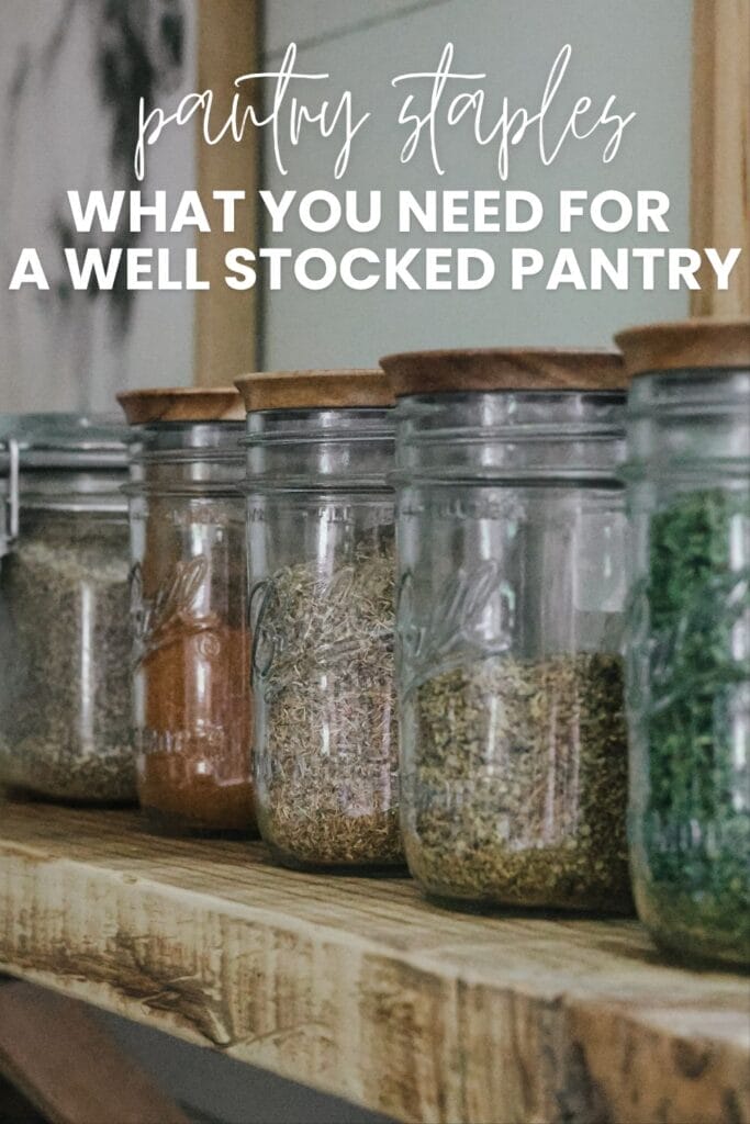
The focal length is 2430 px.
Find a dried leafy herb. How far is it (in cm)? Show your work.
Location: (328, 710)
Edges: (325, 865), (362, 542)
Size in the image = √((362 - 325)² + (865 - 542)²) = 325 px
Actual size ≈ 10.7 cm
Depth = focal length · actual size / size in the image = 2430 · 10.7 / 325 = 80.0 cm
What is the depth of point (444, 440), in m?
0.746
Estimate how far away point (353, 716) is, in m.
0.795
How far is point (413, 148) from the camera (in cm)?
110.6
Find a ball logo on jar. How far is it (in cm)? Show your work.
Location: (455, 619)
Edges: (399, 652), (512, 587)
Size in the image = √((512 - 399)² + (652 - 587)²) = 130 px
Actual size ≈ 4.0 cm
Depth = focal length · actual size / size in the image = 2430 · 4.0 / 130 = 74.8 cm
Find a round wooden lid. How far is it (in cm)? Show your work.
Location: (504, 370)
Edges: (384, 370), (620, 368)
Size in the image = √((620 - 384)² + (370 - 368)²) = 236 px
Actual size ≈ 7.1 cm
Depth = focal length · actual size / size in the image = 2430 · 7.1 / 236 = 73.1 cm
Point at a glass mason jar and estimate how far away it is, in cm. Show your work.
Location: (513, 625)
Edges: (504, 351), (522, 903)
Size in the image = √((522 - 504)² + (903 - 351)²) = 552 px
Actual size ≈ 16.7 cm
Depth = focal length · actual size / size in the image = 2430 · 16.7 / 552 = 73.5 cm
